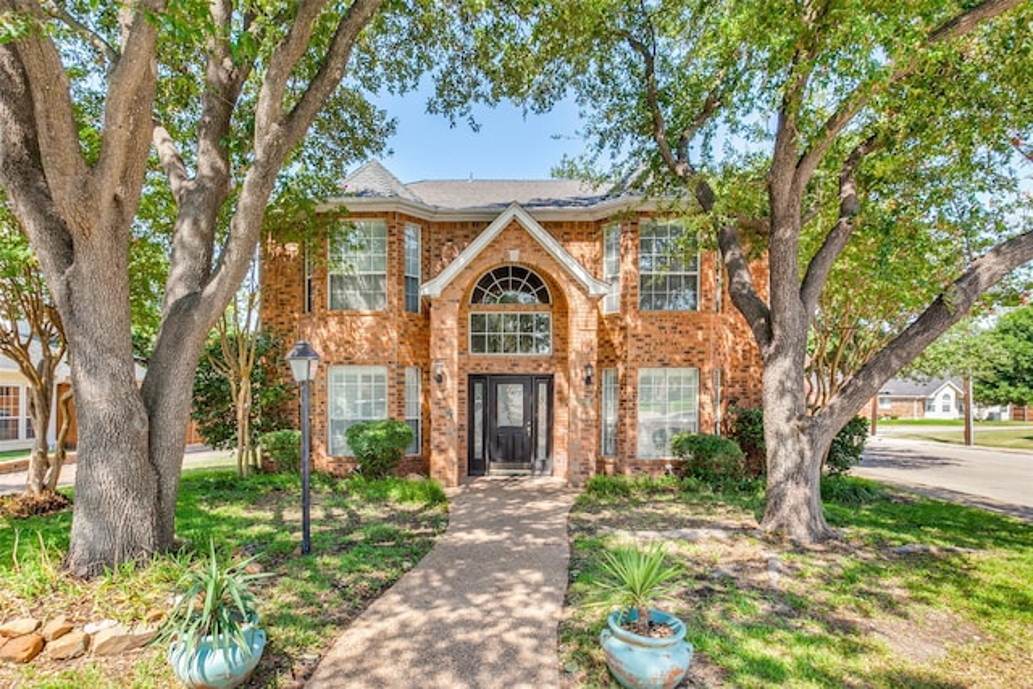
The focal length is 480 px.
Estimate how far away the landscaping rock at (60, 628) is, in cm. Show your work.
Edge pixels: (42, 636), (73, 621)
True size ~ 27.1 cm
Apparent size = sqrt((73 - 42)**2 + (636 - 621)**2) = 34 px
Distance from the camera = focal length * true size / apparent size = 480 * 27.1 / 34 = 382.6 cm
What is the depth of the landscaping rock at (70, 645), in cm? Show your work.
Edge pixels: (46, 655), (89, 637)
True size ~ 36.4 cm
Apparent size = sqrt((89 - 46)**2 + (655 - 637)**2) = 47 px
Distance from the camera = focal length * true size / apparent size = 480 * 36.4 / 47 = 371.7 cm
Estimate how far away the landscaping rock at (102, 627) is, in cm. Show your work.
Edge pixels: (84, 631), (114, 620)
True size ~ 26.4 cm
Apparent size = sqrt((114 - 84)**2 + (631 - 620)**2) = 32 px
Distance from the camera = focal length * true size / apparent size = 480 * 26.4 / 32 = 396.0 cm
